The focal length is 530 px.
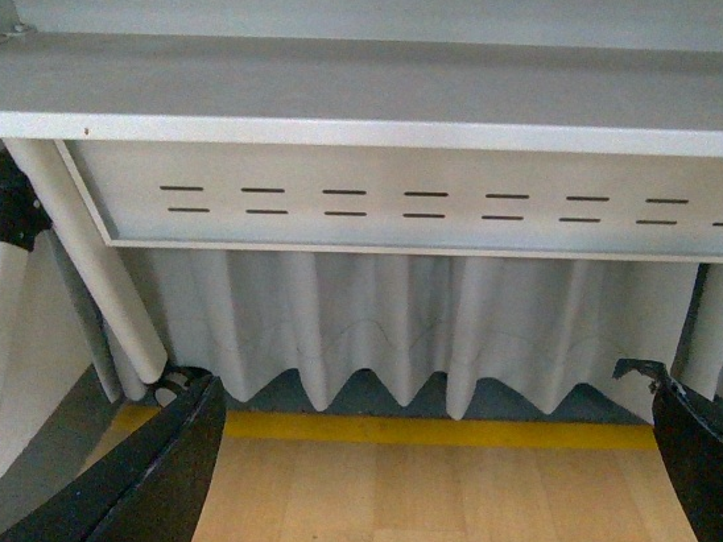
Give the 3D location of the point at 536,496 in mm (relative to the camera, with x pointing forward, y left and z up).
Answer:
(727, -245, -316)

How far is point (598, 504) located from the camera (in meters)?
0.714

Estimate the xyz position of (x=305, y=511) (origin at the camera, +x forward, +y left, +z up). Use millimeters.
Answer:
(715, 75, -325)

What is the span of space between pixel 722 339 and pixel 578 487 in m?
0.286

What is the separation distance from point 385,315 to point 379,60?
1.184 ft

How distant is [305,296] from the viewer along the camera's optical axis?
0.722m

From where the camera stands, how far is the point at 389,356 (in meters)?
0.799

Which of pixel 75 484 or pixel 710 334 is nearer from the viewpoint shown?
pixel 75 484

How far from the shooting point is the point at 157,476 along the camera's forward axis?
3.01 inches

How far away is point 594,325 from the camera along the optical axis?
30.58 inches

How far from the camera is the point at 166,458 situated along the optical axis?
0.258 feet

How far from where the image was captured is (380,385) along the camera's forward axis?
85.7cm

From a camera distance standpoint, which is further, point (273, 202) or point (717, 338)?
point (717, 338)

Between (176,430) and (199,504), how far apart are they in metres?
0.018

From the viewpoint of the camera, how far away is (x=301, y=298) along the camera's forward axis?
72.2 centimetres

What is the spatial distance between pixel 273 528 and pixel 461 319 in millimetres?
372

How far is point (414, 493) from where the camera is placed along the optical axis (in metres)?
0.733

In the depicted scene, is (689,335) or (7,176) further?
(689,335)

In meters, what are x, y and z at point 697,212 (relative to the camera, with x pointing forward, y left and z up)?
(0.562, -0.370, 0.064)

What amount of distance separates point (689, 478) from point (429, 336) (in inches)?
28.07

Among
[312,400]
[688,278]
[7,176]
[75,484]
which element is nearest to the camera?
[75,484]

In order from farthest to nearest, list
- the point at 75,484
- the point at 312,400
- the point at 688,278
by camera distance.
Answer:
the point at 312,400 → the point at 688,278 → the point at 75,484

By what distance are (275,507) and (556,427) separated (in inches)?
17.52
